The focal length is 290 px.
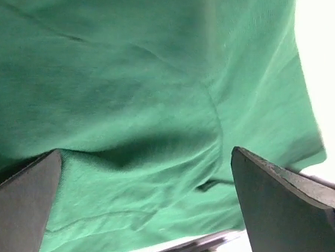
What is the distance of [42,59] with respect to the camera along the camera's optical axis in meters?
0.106

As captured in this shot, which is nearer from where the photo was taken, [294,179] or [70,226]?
[294,179]

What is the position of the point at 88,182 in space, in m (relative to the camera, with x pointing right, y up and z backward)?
(-0.045, -0.032, -0.163)

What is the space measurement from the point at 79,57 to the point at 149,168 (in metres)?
0.090

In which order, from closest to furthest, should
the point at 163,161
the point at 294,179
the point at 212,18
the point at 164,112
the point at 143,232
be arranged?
the point at 294,179
the point at 212,18
the point at 164,112
the point at 163,161
the point at 143,232

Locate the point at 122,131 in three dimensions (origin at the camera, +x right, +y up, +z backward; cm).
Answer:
(-2.4, -0.3, -15.4)

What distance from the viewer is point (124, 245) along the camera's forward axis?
0.310 m

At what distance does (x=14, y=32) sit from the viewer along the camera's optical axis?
0.307 feet

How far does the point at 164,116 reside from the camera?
166 mm

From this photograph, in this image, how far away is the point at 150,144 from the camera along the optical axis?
0.178 metres

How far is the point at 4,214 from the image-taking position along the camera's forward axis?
0.296 feet

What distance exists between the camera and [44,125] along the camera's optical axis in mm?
119

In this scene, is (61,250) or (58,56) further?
(61,250)

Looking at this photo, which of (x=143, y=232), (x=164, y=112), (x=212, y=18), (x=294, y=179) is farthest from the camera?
(x=143, y=232)

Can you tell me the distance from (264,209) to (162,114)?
2.97 inches

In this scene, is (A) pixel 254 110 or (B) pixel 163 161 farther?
(A) pixel 254 110

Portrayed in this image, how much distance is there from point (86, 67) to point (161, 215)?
0.697 ft

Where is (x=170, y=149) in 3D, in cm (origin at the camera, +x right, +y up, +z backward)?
(0.2, -1.5, -18.9)

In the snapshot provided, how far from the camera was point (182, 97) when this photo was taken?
163 mm

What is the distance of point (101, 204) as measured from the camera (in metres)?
0.197

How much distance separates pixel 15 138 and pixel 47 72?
0.030m

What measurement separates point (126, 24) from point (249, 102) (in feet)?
0.404

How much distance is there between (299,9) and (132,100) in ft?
0.371
